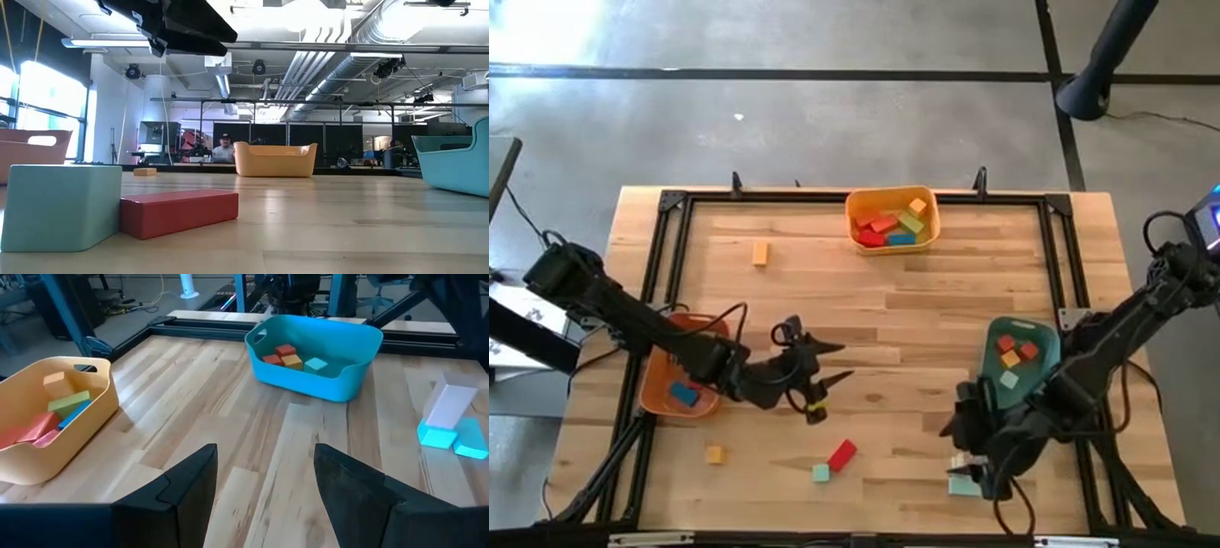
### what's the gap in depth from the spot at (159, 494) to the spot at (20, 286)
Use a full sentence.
The spot at (20, 286) sits deeper in the scene than the spot at (159, 494), by 2.539 m.

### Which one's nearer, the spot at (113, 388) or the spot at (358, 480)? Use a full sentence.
Out of the spot at (113, 388) and the spot at (358, 480), closest to the camera is the spot at (358, 480).

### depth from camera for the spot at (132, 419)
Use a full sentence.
The image puts the spot at (132, 419) at a depth of 0.406 m.

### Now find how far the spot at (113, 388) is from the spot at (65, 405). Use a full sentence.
Taking depth into account, the spot at (65, 405) and the spot at (113, 388) are 0.076 m apart.

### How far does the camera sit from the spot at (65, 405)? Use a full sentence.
The depth of the spot at (65, 405) is 0.386 m.

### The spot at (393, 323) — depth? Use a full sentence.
From the lens, the spot at (393, 323) is about 0.607 m away.

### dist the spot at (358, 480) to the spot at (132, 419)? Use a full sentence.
As the crow flies, the spot at (358, 480) to the spot at (132, 419) is 0.398 m.

